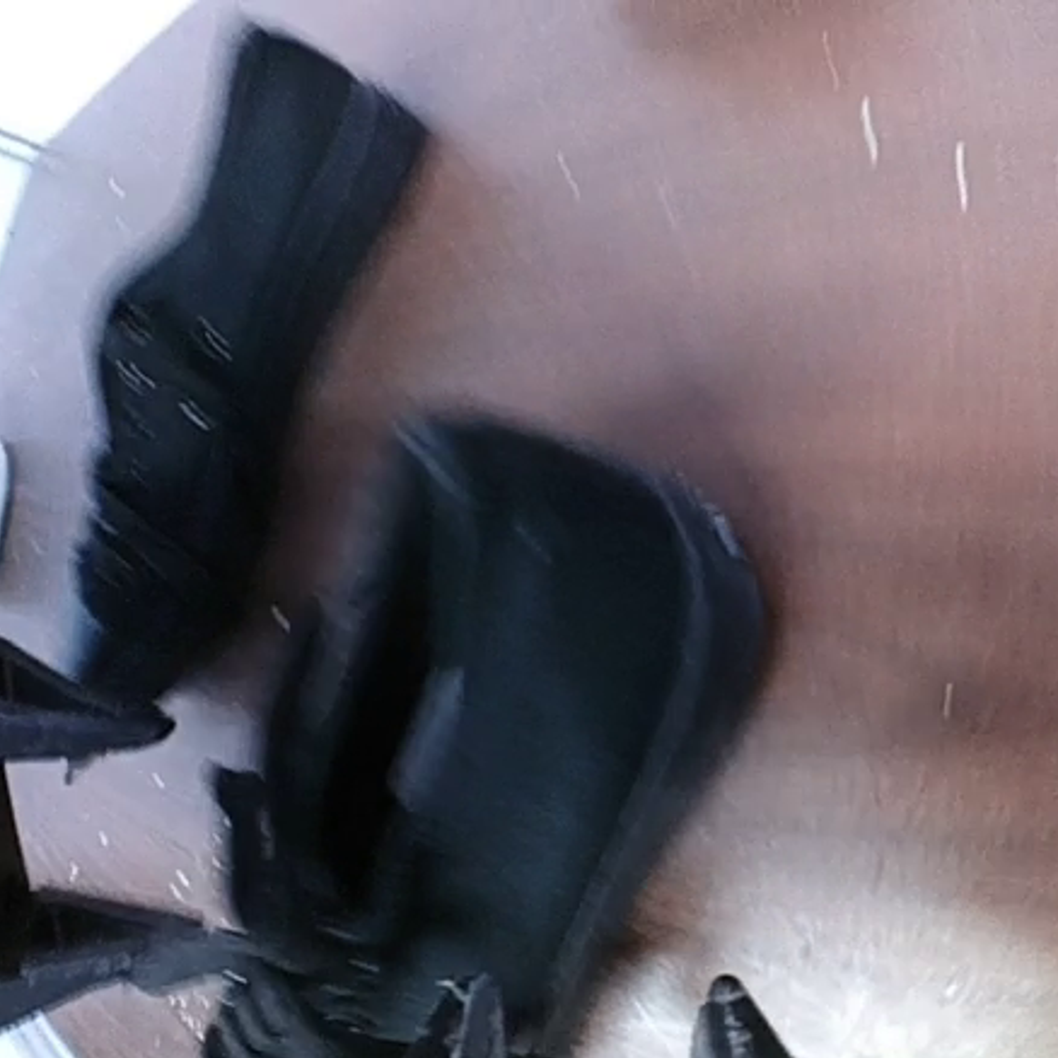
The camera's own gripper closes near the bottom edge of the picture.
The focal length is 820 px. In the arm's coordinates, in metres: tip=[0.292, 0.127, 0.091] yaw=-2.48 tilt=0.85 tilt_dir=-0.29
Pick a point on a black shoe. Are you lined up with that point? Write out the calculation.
Black shoe: at (213, 332)
Going straight down, the gripper lands at: (793, 918)
Error right in the picture ≈ -0.146 m
Error up in the picture ≈ 0.158 m
Picture right, in the arm's axes = (cos(yaw), sin(yaw)) = (cos(-2.48), sin(-2.48)) = (-0.789, -0.614)
Picture up, in the arm's axes = (-sin(yaw), cos(yaw)) = (0.614, -0.789)
Move = error right * picture right + error up * picture up = -0.146 * (-0.789, -0.614) + 0.158 * (0.614, -0.789) = (0.212, -0.035) m
New position = tip + move = (0.292, 0.127) + (0.212, -0.035) = (0.504, 0.092) m
Length of the move = sqrt(0.212^2 + (-0.035)^2) = 0.215 m
Lined up (within 0.02 m)? 0.215 >= 0.02, so no
